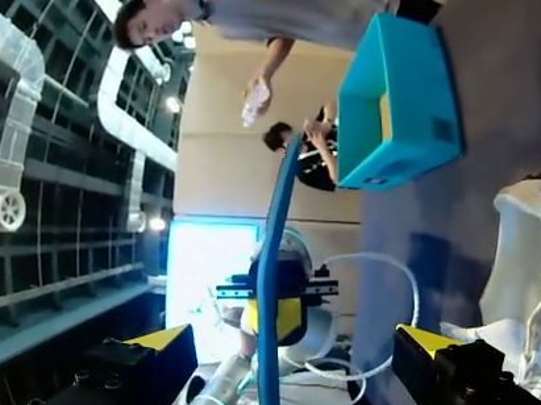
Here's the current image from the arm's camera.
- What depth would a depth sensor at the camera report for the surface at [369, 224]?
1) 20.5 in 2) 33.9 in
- 2
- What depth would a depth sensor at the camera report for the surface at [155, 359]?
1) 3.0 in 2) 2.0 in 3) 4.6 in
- 1
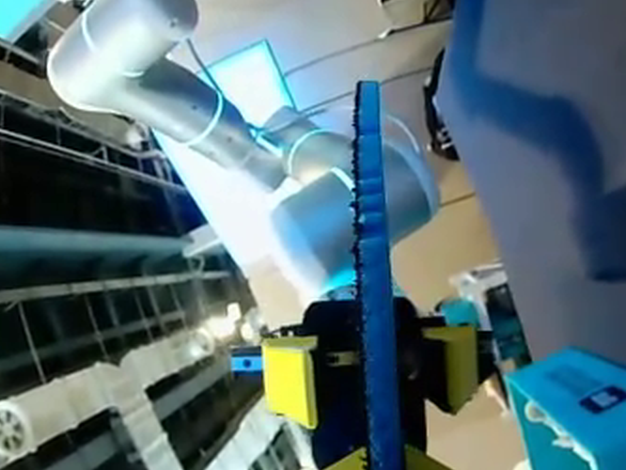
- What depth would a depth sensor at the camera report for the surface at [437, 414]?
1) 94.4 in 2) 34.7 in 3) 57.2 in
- 1
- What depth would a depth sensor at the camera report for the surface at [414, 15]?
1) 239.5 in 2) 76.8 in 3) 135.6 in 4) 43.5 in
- 2
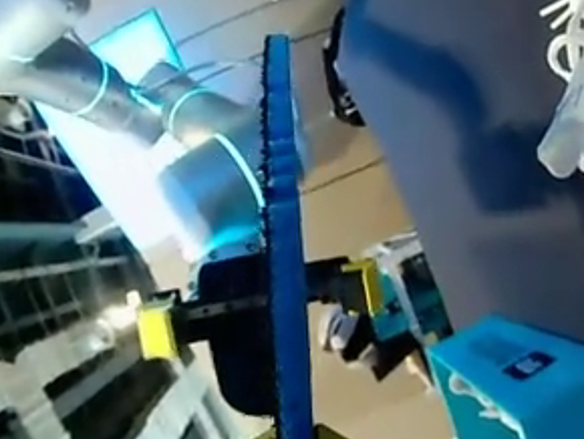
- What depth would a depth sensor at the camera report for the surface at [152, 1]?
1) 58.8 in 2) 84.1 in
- 2
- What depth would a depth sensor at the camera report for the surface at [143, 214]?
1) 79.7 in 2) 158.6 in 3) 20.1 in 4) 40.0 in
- 1
